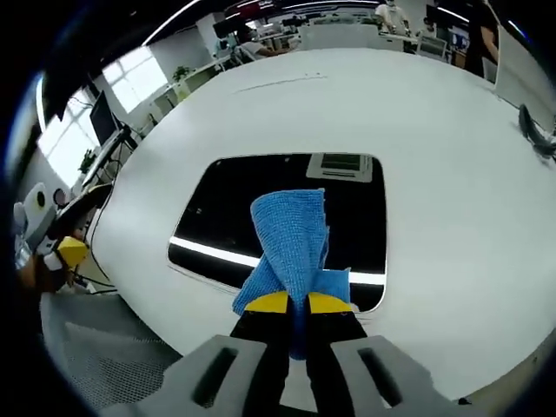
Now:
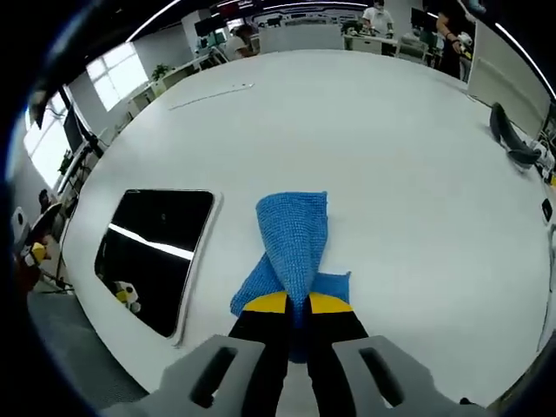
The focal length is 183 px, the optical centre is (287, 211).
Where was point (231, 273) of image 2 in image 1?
[421, 222]
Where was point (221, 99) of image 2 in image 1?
[307, 84]
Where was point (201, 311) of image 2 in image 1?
[407, 262]
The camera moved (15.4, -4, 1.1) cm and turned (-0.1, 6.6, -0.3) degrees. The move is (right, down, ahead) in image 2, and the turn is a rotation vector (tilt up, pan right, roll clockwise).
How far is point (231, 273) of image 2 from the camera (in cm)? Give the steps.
In image 1: (421, 222)
Lens distortion: too large to triangulate
Depth ≈ 13.8 cm
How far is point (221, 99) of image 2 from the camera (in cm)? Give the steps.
In image 1: (307, 84)
Lens distortion: too large to triangulate
Depth ≈ 33.3 cm
